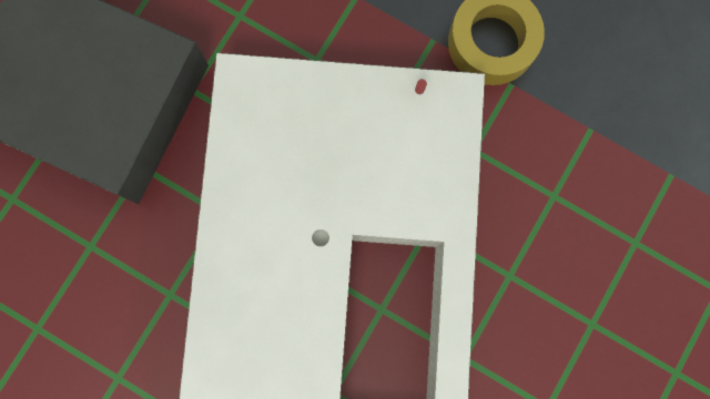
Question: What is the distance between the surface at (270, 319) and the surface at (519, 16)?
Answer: 22.4 cm

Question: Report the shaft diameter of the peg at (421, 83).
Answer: 0.5 cm

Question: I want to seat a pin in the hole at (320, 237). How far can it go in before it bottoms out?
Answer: 0.8 cm

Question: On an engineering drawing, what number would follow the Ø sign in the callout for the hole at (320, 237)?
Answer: 0.9 cm

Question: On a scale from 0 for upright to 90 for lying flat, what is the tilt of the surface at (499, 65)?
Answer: 90 deg

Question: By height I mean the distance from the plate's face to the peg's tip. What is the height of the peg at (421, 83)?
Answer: 1.1 cm

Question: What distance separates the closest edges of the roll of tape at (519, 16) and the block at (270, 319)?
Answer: 0.7 cm

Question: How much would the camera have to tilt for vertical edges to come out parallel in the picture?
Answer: 82 deg

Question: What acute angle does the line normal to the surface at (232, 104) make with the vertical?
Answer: 0 deg

